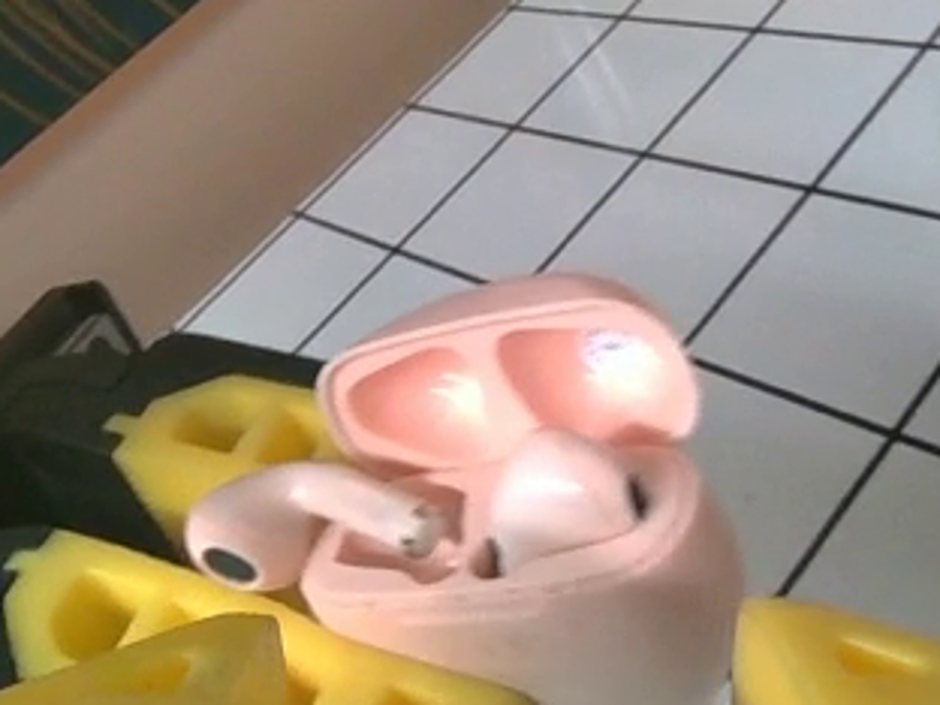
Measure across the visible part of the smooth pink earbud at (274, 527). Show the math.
Real span ≈ 2.7 cm
Edge pixels: (186, 548), (413, 496)
Apparent span = √((413 − 186)² + (548 − 496)²) = 233 px
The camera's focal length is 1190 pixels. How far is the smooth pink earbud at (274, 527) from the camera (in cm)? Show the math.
Distance from the camera = focal length × real span / apparent span = 1190 × 2.7 / 233 = 13.8 cm
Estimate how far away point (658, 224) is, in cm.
54.9
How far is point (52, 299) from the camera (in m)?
0.20
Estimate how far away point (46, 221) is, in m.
0.70
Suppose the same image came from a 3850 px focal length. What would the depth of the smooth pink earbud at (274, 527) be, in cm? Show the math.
Distance from the camera = focal length × real span / apparent span = 3850 × 2.7 / 233 = 44.6 cm
